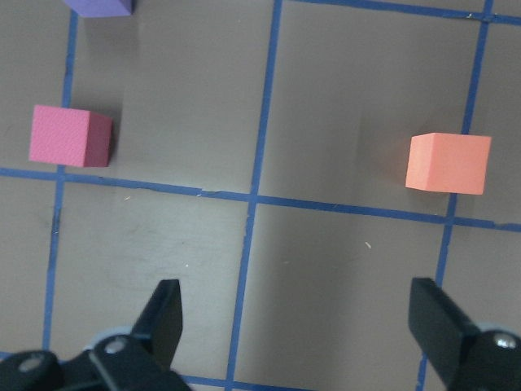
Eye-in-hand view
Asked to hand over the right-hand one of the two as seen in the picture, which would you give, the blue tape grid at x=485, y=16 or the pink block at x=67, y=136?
the blue tape grid
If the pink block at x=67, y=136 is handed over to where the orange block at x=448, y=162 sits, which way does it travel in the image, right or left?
right
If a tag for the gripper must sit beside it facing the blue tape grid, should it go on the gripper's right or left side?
right
